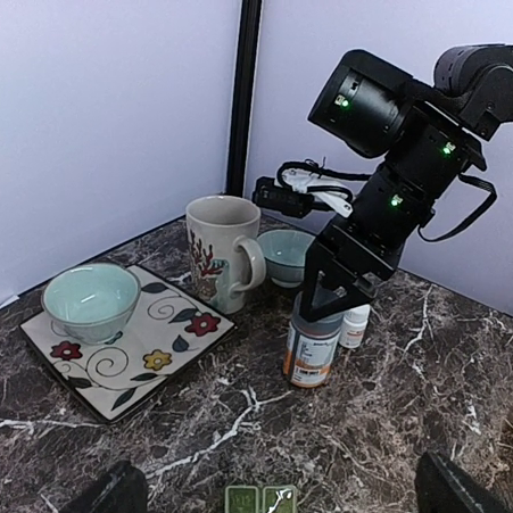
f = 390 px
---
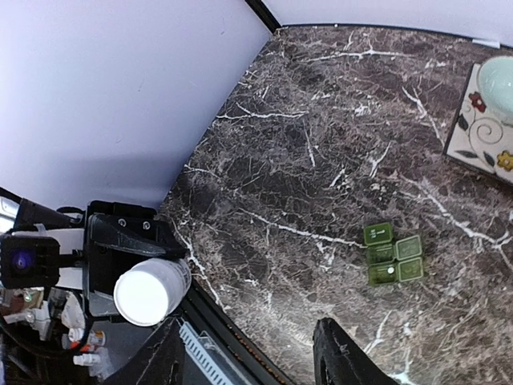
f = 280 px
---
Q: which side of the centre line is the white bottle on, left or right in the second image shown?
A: Left.
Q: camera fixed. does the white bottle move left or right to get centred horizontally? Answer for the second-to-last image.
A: Left.
